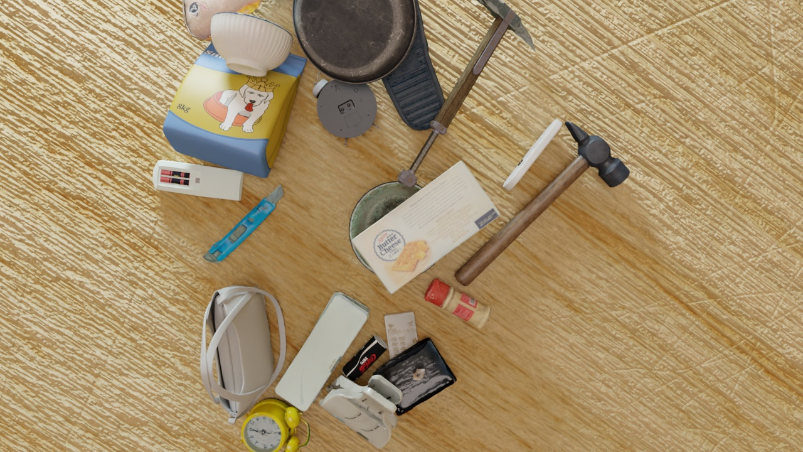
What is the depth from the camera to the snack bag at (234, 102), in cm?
89.5
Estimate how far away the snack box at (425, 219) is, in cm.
88.4
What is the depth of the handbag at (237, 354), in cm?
86.1
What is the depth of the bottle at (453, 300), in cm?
94.4
